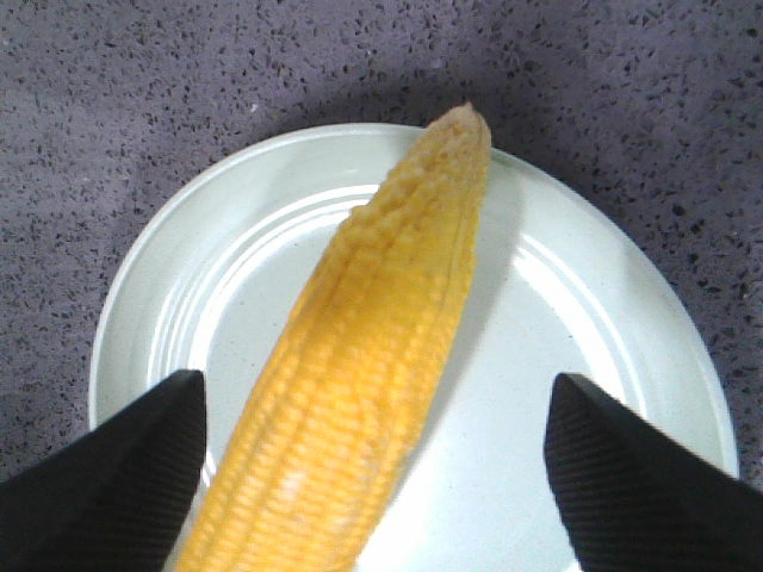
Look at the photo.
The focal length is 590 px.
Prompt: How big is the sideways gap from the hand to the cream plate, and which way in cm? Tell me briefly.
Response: About 5.2 centimetres right, I think.

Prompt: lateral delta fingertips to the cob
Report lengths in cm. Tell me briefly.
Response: 1.2 centimetres left.

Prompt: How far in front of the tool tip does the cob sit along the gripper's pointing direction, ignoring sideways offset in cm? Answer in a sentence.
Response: It's 0.6 centimetres.

